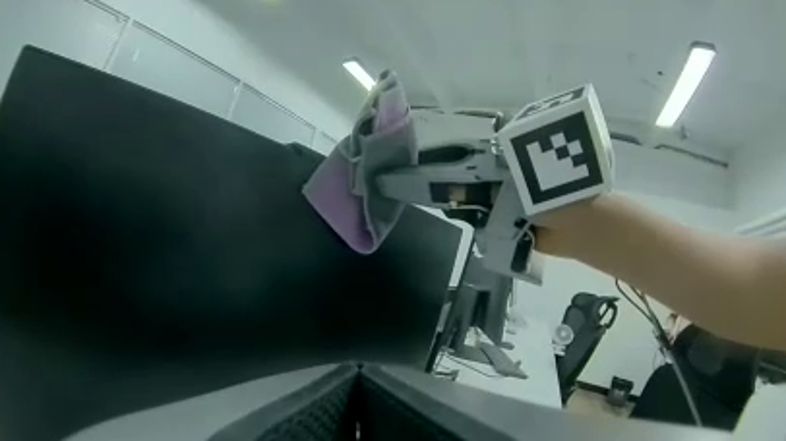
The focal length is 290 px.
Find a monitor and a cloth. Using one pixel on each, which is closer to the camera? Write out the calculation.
Monitor: pixel (151, 262), depth ≈ 18.4 cm
Cloth: pixel (380, 146), depth ≈ 25.7 cm
Compare the depths: 18.4 < 25.7
Closer to the camera: monitor
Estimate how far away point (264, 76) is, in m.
2.955
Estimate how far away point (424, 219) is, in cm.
39.4
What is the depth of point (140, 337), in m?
0.182
